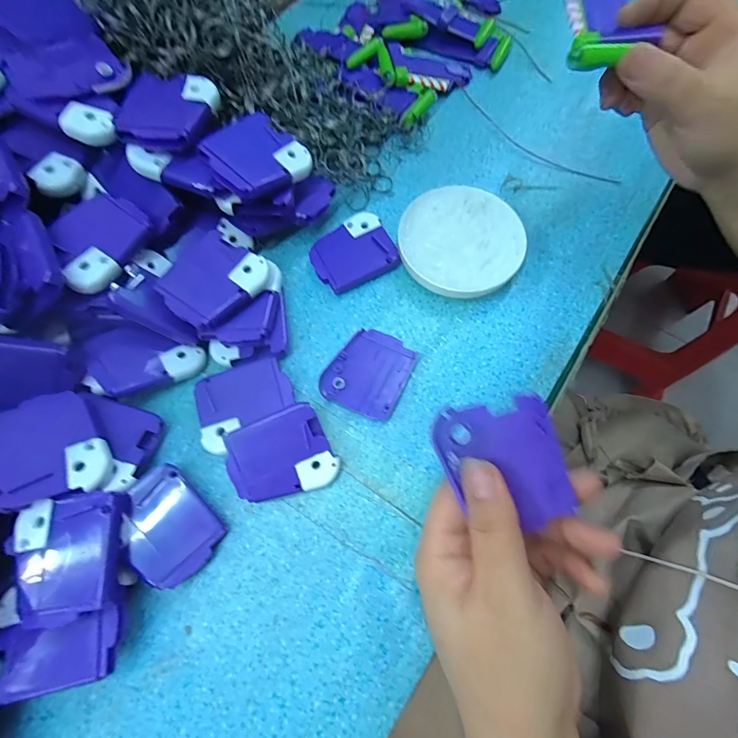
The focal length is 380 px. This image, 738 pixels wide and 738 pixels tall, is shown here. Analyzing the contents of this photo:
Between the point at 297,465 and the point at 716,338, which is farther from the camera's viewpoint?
the point at 716,338

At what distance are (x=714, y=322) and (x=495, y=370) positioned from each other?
2.566ft

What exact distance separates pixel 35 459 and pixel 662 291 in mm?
1390

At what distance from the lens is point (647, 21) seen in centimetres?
22.2

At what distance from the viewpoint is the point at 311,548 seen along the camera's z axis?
0.232m

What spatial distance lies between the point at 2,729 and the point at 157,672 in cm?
7.9

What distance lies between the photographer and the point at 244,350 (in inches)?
10.17

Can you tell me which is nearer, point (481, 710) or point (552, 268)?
point (481, 710)

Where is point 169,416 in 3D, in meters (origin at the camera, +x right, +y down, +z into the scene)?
(-0.134, 0.032, 0.258)

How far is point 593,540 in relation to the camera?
17.1 centimetres

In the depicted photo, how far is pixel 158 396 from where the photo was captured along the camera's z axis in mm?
262

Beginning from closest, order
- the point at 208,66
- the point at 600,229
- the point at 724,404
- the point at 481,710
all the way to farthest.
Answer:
the point at 481,710 → the point at 208,66 → the point at 600,229 → the point at 724,404

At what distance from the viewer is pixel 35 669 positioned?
18.7 cm

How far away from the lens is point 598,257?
300 mm

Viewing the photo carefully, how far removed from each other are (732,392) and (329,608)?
4.404ft

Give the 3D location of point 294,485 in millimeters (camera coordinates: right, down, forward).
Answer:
(-45, 70, 232)

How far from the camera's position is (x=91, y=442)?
219 millimetres

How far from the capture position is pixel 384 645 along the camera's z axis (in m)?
0.215

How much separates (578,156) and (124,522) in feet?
1.428

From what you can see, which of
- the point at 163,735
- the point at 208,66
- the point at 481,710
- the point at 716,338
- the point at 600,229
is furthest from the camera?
the point at 716,338

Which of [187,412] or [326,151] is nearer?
[187,412]

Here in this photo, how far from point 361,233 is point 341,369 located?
10.9cm

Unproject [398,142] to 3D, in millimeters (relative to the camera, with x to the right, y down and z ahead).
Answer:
(26, -197, 336)
